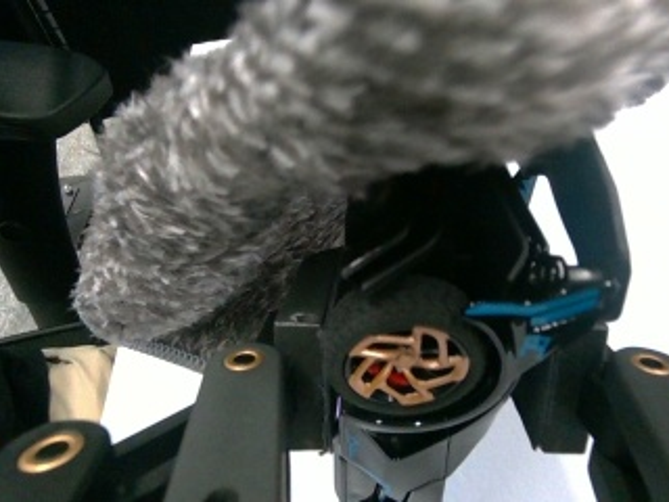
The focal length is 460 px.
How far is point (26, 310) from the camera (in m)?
1.02
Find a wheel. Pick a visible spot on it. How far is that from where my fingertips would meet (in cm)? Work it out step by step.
Where the fingertips would meet: pixel (409, 277), depth: about 11.2 cm
Wheel: pixel (402, 346), depth: about 7.3 cm
Ahead = object depth - fingertip depth = 7.3 - 11.2 = -3.9 cm
Right of the fingertips: about -0.4 cm
Down from the fingertips: about 0.9 cm
Total distance = sqrt(ahead^2 + right^2 + down^2) = sqrt((-3.9)^2 + (-0.4)^2 + 0.9^2) = 4.0 cm
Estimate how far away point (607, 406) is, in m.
0.07
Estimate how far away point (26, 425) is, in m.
0.27
